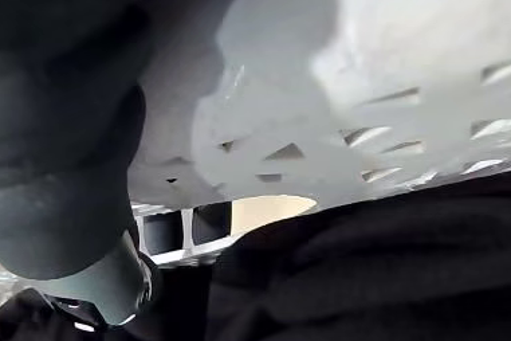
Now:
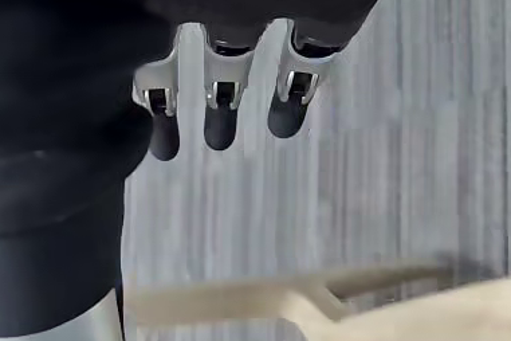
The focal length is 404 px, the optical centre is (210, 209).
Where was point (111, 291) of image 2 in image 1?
on the gripper
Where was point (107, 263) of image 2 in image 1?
on the gripper
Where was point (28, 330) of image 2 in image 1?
on the gripper
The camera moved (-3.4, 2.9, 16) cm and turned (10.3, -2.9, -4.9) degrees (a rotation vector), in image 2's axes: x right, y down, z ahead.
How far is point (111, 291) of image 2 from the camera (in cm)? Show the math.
Same point in image 1: it moves with the camera, so can't triangulate
Estimated depth ≈ 7.3 cm
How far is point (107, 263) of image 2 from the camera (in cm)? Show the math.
Same point in image 1: it moves with the camera, so can't triangulate
Estimated depth ≈ 6.9 cm
